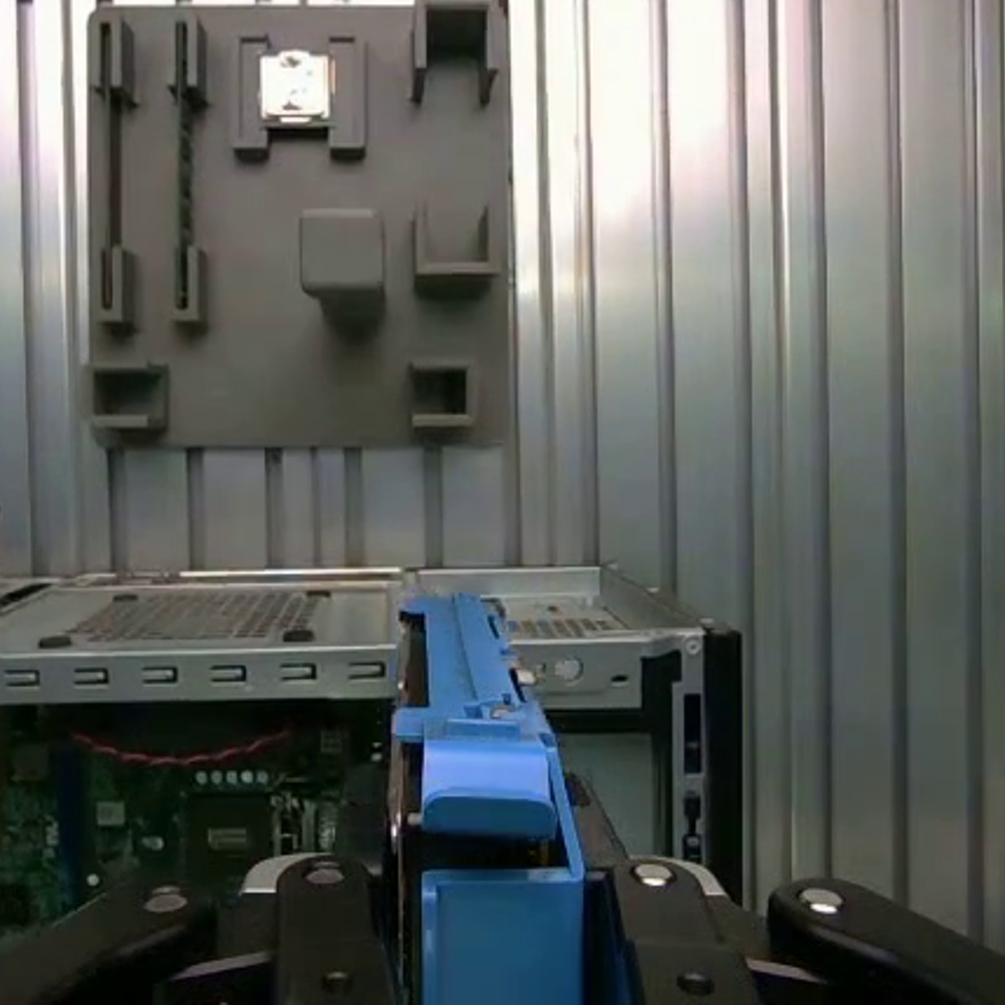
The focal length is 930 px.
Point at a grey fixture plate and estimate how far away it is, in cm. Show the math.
Pixel: (298, 352)
Endpoints: (297, 5), (297, 443)
Apparent size = 443 - 5 = 438 px
Real size ≈ 21.6 cm
Distance from the camera = focal length * real size / apparent size = 930 * 21.6 / 438 = 45.9 cm
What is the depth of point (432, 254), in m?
0.456
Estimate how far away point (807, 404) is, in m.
0.473
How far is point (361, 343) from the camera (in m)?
0.461
